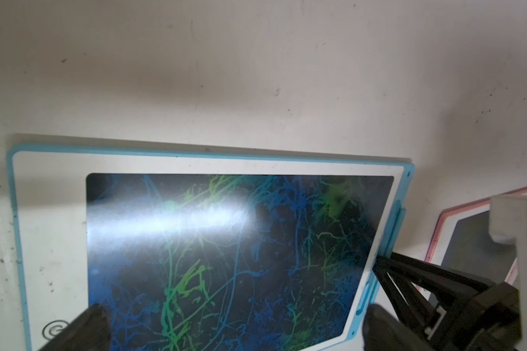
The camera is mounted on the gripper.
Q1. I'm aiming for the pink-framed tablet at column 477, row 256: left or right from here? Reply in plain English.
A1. I'd say right.

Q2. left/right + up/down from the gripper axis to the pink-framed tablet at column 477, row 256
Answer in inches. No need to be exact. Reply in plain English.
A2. It's 14 inches to the right and 7 inches down in the gripper's frame.

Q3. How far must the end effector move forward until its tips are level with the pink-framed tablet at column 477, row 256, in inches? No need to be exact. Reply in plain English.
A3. I'd say 8 inches.

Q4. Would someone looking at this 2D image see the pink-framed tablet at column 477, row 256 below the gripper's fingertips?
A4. No.

